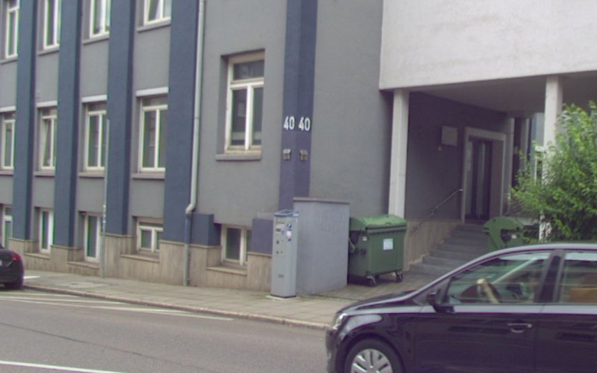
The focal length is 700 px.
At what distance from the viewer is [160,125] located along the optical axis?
61.1 ft

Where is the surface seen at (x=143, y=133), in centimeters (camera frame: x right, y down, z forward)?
(-410, -136, 1916)

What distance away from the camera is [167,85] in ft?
59.0

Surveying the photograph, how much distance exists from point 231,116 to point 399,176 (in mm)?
4176

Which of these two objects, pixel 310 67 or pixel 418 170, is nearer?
pixel 310 67

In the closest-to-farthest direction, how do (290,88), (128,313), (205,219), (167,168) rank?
1. (128,313)
2. (290,88)
3. (205,219)
4. (167,168)

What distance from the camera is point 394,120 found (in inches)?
633

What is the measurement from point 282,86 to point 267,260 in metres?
3.61

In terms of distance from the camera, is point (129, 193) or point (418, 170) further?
point (129, 193)

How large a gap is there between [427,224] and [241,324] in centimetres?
744

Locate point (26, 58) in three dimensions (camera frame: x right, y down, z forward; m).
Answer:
(-8.78, -4.02, 23.73)

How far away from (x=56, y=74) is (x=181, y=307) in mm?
11972

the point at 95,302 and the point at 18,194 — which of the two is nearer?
the point at 95,302

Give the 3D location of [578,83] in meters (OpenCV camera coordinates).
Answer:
(6.14, -2.20, 14.84)

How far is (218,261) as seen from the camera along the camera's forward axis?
650 inches

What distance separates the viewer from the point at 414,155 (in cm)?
1726

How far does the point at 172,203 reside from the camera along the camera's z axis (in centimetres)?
1745

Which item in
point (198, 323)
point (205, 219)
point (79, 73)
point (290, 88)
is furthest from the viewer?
point (79, 73)

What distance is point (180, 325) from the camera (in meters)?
11.3

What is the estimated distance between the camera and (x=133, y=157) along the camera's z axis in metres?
19.1

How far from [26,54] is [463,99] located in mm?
14396

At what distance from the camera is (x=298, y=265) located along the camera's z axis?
14.1 m

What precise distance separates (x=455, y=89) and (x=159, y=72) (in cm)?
750
